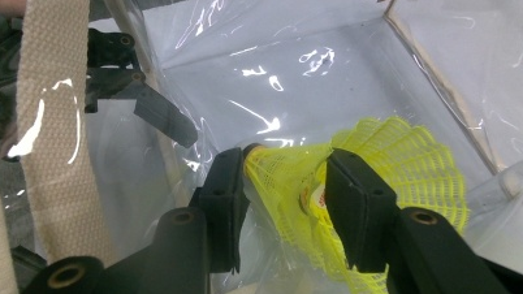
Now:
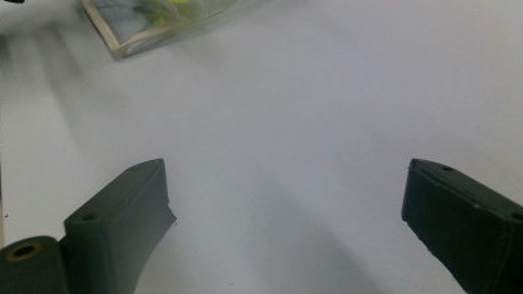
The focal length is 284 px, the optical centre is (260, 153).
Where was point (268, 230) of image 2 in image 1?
out of view
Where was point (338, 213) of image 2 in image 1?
out of view
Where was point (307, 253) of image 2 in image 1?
out of view
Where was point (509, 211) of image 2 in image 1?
on the gripper
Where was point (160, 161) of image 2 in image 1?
on the gripper
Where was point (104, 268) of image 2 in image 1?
on the gripper
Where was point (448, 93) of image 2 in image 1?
out of view
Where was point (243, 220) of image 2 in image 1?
out of view
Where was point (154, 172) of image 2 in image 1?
on the gripper
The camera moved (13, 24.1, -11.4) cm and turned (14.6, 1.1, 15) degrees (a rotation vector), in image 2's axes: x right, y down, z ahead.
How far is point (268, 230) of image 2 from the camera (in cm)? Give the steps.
Match in image 1: out of view, so can't triangulate
Depth ≈ 15.3 cm
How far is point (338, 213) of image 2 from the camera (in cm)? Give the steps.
Match in image 1: out of view, so can't triangulate
Depth ≈ 15.4 cm
